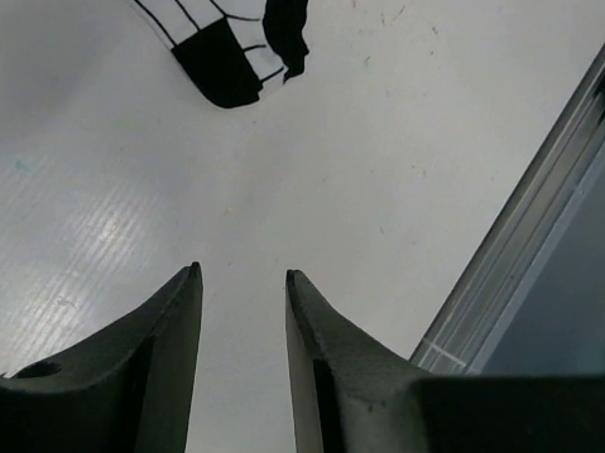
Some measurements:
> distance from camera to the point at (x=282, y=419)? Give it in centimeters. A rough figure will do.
39 cm
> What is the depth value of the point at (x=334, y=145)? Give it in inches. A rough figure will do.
14 in
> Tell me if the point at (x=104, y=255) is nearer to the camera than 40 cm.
yep
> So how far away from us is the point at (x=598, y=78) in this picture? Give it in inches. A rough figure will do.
20 in
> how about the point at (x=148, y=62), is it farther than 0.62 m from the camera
nope
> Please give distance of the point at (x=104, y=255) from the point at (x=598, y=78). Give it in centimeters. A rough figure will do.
50 cm
